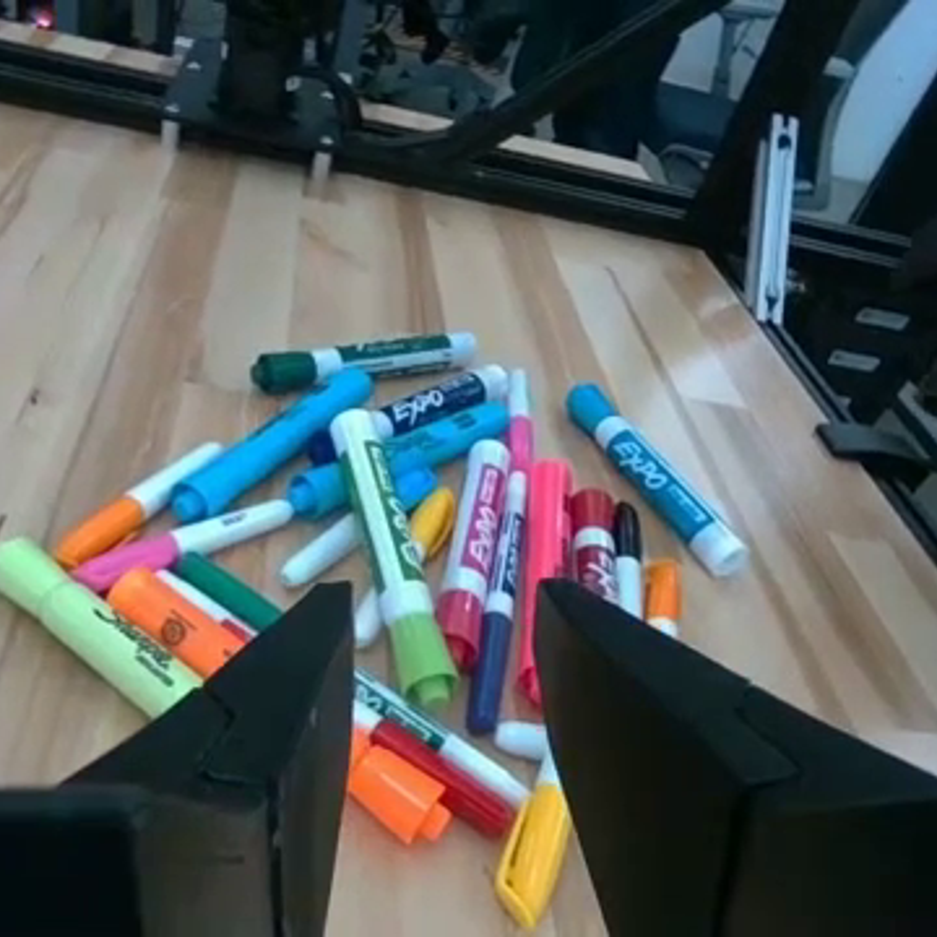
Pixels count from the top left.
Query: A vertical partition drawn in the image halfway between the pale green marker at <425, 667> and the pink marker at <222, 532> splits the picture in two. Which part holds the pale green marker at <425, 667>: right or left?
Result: right
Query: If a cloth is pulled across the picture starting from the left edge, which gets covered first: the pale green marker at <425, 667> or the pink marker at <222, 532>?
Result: the pink marker
